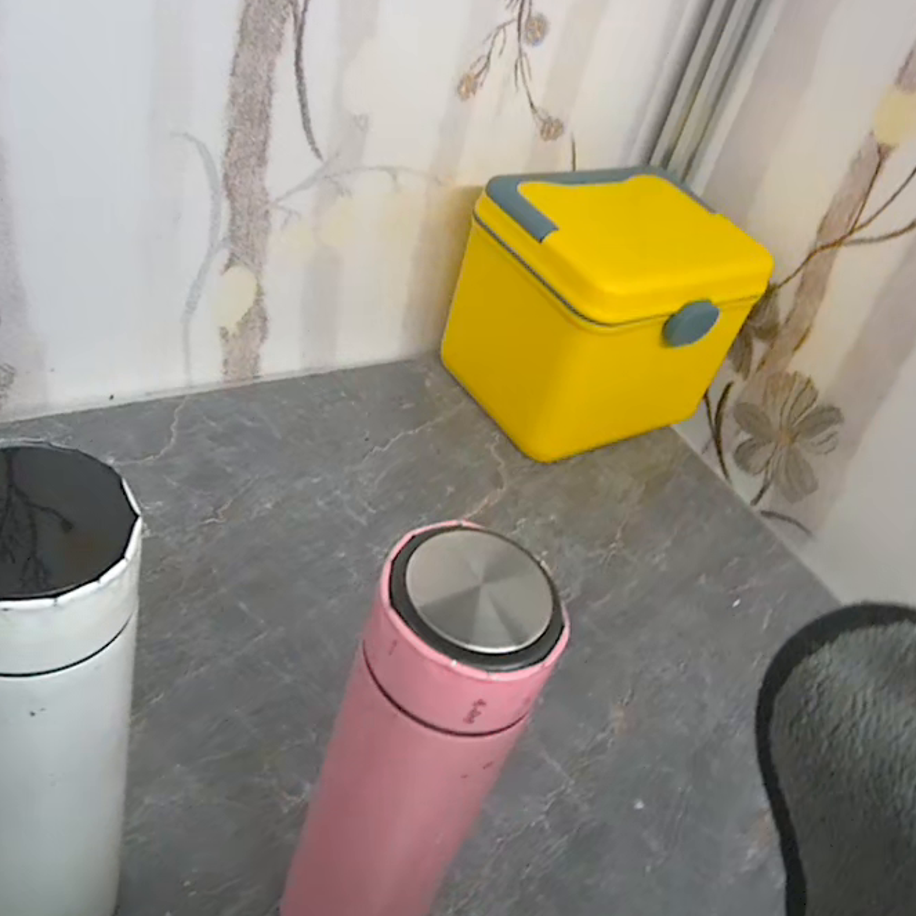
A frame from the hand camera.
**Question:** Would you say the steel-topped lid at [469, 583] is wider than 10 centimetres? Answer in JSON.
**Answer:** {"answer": false}

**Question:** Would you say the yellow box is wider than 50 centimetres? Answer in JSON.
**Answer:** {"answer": false}

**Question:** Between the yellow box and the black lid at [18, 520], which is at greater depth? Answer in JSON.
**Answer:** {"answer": "yellow box"}

